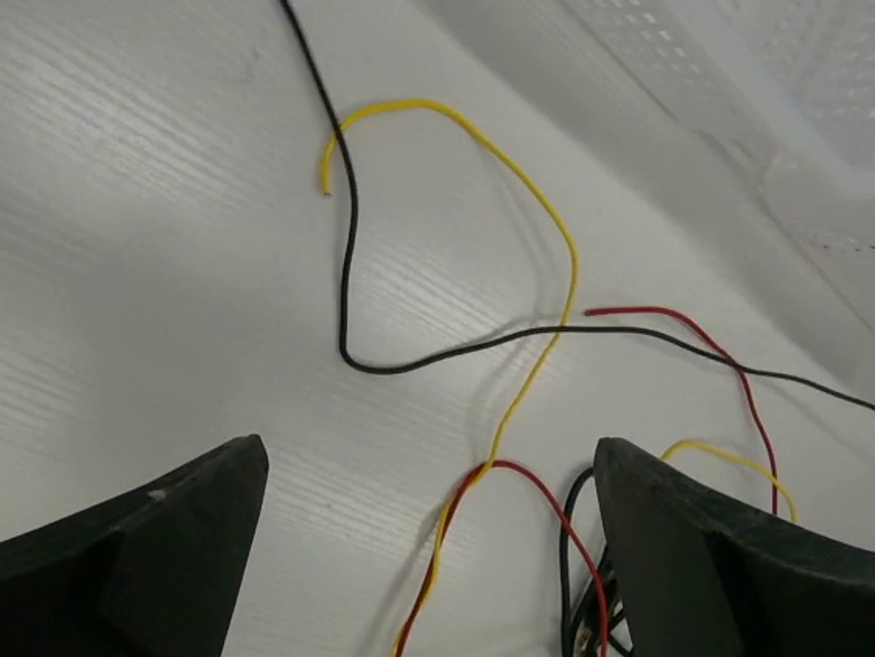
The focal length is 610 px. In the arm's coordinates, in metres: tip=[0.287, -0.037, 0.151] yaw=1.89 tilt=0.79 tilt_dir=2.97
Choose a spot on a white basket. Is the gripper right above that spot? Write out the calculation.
White basket: pixel (824, 92)
Going straight down, the gripper lands at: (305, 358)
Error right in the image ≈ 0.244 m
Error up in the image ≈ 0.123 m
Image right, in the arm's axes = (cos(yaw), sin(yaw)) = (cos(1.89), sin(1.89)) = (-0.314, 0.949)
Image up, in the arm's axes = (-sin(yaw), cos(yaw)) = (-0.949, -0.314)
Move = error right · image right + error up · image up = 0.244 · (-0.314, 0.949) + 0.123 · (-0.949, -0.314) = (-0.193, 0.193) m
Goal = tip + move = (0.287, -0.037) + (-0.193, 0.193) = (0.094, 0.156) m
Length of the move = √((-0.193)² + 0.193²) = 0.273 m
Lined up (within 0.02 m)? 0.273 ≥ 0.02, so no
